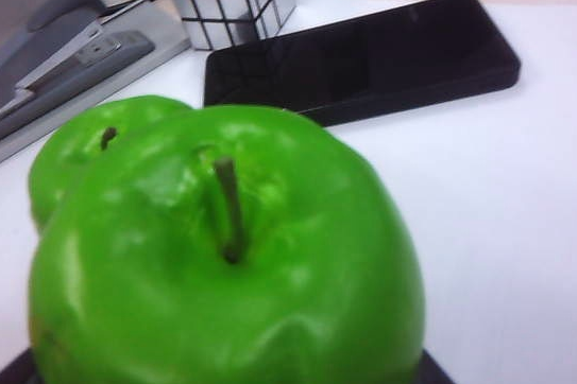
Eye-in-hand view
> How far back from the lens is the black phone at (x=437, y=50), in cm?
25.9cm
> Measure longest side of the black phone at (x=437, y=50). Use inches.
6.5in
